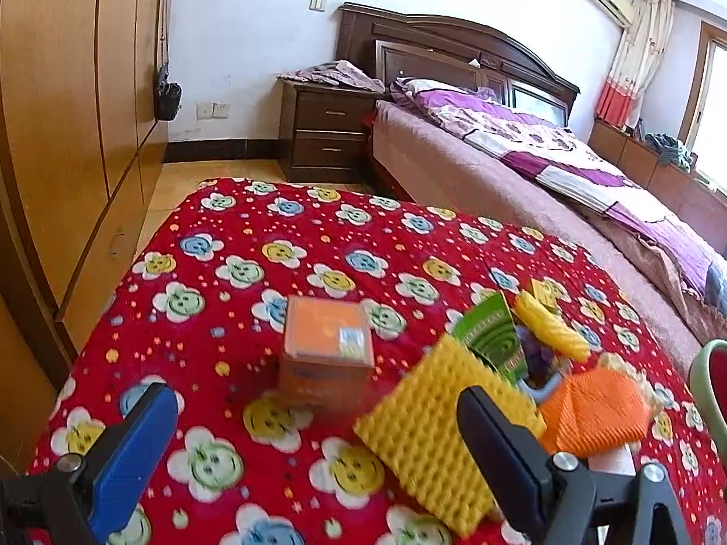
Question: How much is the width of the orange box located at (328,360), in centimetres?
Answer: around 4.3 centimetres

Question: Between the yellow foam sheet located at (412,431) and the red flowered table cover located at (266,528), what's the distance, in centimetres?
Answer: around 8.6 centimetres

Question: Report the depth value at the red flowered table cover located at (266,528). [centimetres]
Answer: around 14.0 centimetres

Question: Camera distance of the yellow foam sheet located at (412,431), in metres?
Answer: around 0.166 metres

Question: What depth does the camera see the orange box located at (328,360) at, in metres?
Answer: around 0.165 metres

